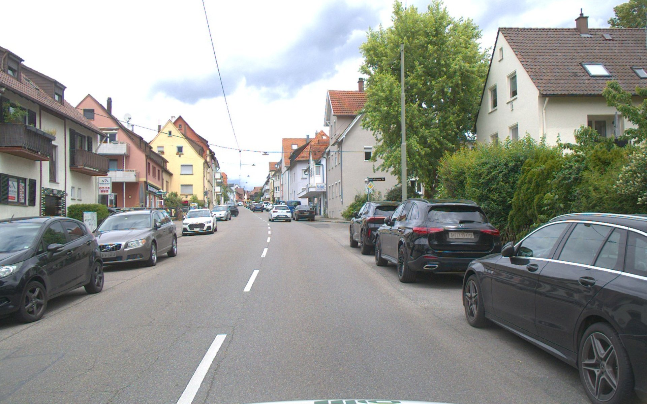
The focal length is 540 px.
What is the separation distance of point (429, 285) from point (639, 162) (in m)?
4.36

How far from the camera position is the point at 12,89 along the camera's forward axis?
23.5 metres

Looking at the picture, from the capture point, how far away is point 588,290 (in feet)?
14.7

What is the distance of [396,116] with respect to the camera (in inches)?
1327

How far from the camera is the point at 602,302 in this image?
4.34 metres

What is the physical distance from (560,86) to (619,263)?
25.4 m

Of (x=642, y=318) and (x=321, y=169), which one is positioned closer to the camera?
(x=642, y=318)

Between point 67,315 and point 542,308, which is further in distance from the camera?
point 67,315

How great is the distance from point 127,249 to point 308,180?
212ft

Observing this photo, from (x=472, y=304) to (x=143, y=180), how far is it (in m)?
56.7

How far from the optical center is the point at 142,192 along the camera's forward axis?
5520 cm

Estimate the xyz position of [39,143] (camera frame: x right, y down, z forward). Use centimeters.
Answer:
(-1352, -244, 2541)

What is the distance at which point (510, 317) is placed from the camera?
6.16 meters

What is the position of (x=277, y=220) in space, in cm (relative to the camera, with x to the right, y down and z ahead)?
(-434, 172, 4643)

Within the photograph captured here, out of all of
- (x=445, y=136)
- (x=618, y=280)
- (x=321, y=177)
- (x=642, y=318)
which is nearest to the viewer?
(x=642, y=318)

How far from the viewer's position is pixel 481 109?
112ft

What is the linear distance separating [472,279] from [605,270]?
107 inches

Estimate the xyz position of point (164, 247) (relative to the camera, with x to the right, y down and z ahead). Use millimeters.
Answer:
(-4772, 1346, 15845)

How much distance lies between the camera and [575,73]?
2826 cm

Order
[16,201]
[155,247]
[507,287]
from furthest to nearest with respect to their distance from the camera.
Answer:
1. [16,201]
2. [155,247]
3. [507,287]

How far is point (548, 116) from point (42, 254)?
2476 centimetres

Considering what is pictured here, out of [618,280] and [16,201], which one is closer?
[618,280]

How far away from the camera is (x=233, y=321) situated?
6942mm
